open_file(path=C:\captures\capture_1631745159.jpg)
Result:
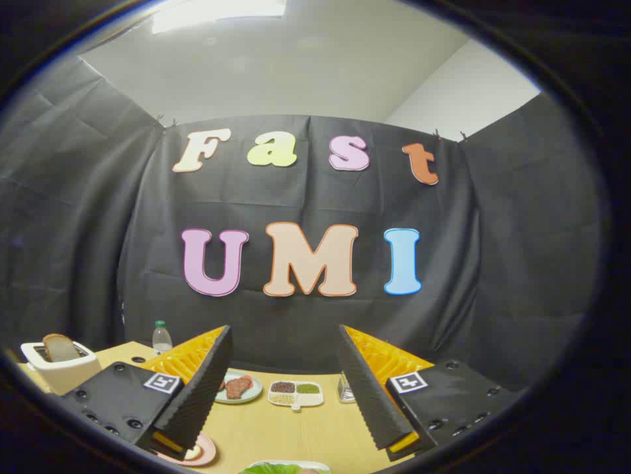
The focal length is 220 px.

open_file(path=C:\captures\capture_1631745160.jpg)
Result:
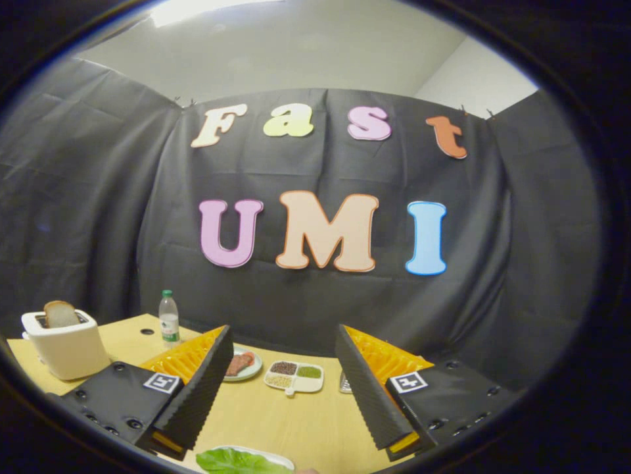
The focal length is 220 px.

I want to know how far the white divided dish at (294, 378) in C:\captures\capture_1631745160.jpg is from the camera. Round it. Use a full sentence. The scene depth at the white divided dish at (294, 378) in C:\captures\capture_1631745160.jpg is 47 centimetres.
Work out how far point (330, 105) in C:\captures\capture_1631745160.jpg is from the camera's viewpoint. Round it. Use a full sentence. The camera is separated from point (330, 105) in C:\captures\capture_1631745160.jpg by 85 centimetres.
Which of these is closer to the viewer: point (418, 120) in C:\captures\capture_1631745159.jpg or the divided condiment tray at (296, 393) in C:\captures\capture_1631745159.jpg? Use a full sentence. Between point (418, 120) in C:\captures\capture_1631745159.jpg and the divided condiment tray at (296, 393) in C:\captures\capture_1631745159.jpg, the one that comes first in depth is the divided condiment tray at (296, 393) in C:\captures\capture_1631745159.jpg.
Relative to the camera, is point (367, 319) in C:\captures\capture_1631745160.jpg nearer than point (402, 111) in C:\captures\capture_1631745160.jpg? Yep
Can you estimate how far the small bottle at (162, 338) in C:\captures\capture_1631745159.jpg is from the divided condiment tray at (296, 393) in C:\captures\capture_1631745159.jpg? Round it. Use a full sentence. The 3D distance between the divided condiment tray at (296, 393) in C:\captures\capture_1631745159.jpg and the small bottle at (162, 338) in C:\captures\capture_1631745159.jpg comes to 45 centimetres.
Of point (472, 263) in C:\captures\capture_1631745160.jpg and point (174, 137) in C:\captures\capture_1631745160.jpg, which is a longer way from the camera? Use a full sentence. Comparing how far point (472, 263) in C:\captures\capture_1631745160.jpg and point (174, 137) in C:\captures\capture_1631745160.jpg are from the camera, the farther is point (174, 137) in C:\captures\capture_1631745160.jpg.
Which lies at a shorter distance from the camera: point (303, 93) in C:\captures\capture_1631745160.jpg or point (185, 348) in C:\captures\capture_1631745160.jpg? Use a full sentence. In the comparison between point (303, 93) in C:\captures\capture_1631745160.jpg and point (185, 348) in C:\captures\capture_1631745160.jpg, the closer to the camera is point (185, 348) in C:\captures\capture_1631745160.jpg.
